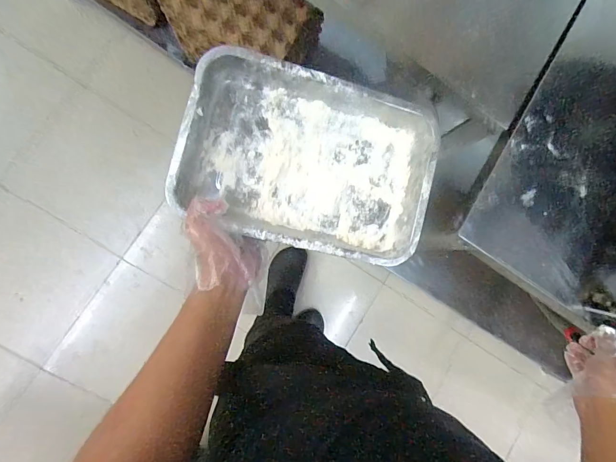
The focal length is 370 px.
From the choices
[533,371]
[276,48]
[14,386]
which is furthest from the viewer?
[533,371]

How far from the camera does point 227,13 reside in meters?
0.910

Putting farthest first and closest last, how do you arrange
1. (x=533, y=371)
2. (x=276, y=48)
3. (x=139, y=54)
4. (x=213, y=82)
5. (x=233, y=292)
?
1. (x=139, y=54)
2. (x=533, y=371)
3. (x=276, y=48)
4. (x=213, y=82)
5. (x=233, y=292)

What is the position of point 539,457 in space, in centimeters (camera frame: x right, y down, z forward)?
(68.4, 67.1, 103.8)

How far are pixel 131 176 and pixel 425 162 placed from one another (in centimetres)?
142.5

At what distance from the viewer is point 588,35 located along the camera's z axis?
0.544 meters

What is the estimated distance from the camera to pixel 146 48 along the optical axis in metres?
1.513

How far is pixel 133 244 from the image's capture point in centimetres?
132.4

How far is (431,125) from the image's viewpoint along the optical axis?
1.556ft

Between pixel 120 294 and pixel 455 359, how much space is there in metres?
1.224

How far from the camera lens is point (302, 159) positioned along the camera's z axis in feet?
1.636

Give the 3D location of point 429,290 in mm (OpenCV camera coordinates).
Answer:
(465, 227, 1376)

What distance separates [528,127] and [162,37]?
116.0 cm

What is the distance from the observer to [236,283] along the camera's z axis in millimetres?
426

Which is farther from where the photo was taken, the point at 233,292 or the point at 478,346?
the point at 478,346

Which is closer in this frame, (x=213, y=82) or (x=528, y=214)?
(x=213, y=82)

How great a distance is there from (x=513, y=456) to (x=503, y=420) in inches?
8.88

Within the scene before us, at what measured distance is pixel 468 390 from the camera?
1.337 meters

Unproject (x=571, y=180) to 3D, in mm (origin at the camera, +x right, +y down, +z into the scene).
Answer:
(403, -78, 534)

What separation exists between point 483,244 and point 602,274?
0.219m

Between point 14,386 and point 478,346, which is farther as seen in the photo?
point 478,346

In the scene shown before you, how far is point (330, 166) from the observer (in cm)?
50.5

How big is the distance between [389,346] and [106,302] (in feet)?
3.274
